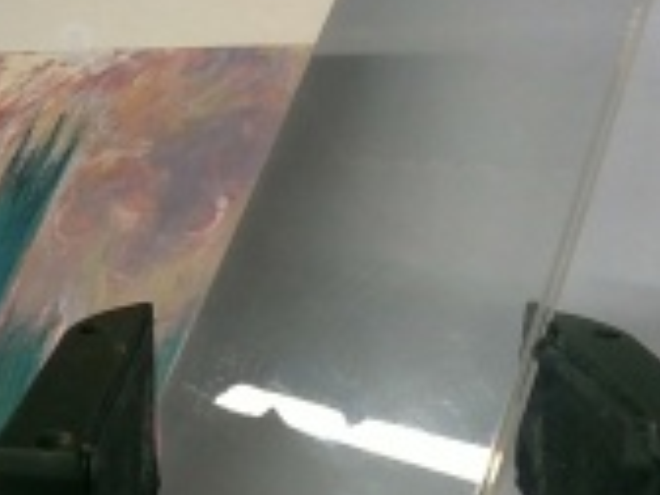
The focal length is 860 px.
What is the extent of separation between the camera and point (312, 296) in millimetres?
156

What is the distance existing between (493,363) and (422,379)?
1.2 centimetres

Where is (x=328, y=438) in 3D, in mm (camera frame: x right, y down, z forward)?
(0, 33, 145)

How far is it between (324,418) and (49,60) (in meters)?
0.09

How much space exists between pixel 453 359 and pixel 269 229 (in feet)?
0.15

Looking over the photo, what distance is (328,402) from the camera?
14.7cm

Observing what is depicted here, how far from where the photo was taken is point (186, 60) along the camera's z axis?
145 mm

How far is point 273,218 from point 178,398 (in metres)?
0.04

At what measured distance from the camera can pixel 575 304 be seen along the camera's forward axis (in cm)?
13.3

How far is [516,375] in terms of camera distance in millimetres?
133

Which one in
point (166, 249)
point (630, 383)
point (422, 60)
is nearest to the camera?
point (630, 383)

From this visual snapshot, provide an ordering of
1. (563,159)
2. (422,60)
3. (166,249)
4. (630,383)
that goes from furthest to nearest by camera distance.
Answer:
(422,60) → (563,159) → (166,249) → (630,383)

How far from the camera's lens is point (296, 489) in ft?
0.47

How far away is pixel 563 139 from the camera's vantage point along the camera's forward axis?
0.472 feet

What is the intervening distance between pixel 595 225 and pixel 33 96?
0.10 metres

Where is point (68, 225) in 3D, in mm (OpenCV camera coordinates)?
(-42, -3, 136)

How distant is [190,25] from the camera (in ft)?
0.49

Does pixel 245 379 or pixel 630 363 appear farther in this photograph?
pixel 245 379

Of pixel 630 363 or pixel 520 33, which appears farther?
pixel 520 33

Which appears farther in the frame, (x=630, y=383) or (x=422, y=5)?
(x=422, y=5)

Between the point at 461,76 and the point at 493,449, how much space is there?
0.219 feet

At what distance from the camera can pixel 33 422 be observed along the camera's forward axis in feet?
0.23

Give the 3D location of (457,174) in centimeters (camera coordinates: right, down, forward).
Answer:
(2.2, -1.2, 15.1)
